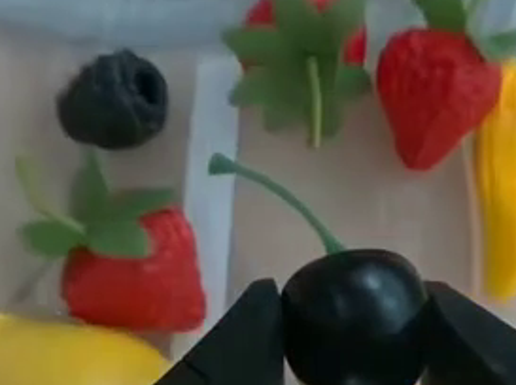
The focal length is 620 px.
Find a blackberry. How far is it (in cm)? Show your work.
Location: (112, 97)
Endpoints: (57, 100), (167, 100)
Apparent span = 167 - 57 = 110 px
Real span: about 2.6 cm
Depth = focal length * real span / apparent span = 620 * 2.6 / 110 = 14.7 cm
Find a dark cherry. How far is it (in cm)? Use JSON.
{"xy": [354, 329], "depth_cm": 9.1}
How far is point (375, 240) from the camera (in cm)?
16.6
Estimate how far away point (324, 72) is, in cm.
13.5
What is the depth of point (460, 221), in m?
0.170
